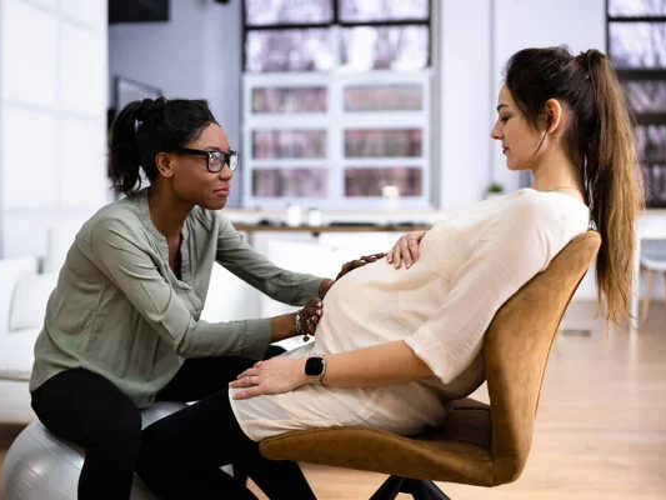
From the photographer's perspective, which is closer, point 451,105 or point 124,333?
point 124,333

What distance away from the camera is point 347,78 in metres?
8.81

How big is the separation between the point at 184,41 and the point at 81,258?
295 inches

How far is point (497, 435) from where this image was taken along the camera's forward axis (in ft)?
4.19

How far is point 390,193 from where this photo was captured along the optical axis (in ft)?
23.5

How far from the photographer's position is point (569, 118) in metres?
1.36

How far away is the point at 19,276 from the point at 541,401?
8.61 ft

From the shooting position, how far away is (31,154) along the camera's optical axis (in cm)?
448

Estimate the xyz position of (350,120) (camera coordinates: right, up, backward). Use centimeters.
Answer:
(21, 156, -881)

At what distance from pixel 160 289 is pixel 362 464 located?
0.59 meters

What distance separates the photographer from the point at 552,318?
1.29 m

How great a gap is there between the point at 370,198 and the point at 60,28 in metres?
4.83

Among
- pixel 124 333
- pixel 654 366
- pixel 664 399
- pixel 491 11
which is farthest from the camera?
pixel 491 11

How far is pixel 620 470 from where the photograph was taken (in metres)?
2.67

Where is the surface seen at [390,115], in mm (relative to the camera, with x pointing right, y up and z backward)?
(687, 1606, -8721)

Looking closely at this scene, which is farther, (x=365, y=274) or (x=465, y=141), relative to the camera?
(x=465, y=141)

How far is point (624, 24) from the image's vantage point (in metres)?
8.47

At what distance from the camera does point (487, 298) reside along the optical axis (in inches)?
48.1

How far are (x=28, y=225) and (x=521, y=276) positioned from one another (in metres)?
3.92

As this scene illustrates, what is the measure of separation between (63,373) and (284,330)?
0.53 meters

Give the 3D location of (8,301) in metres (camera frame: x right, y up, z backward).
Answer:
(-1.51, -0.24, -3.36)

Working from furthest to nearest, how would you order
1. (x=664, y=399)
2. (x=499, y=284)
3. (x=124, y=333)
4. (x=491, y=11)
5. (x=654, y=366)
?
1. (x=491, y=11)
2. (x=654, y=366)
3. (x=664, y=399)
4. (x=124, y=333)
5. (x=499, y=284)
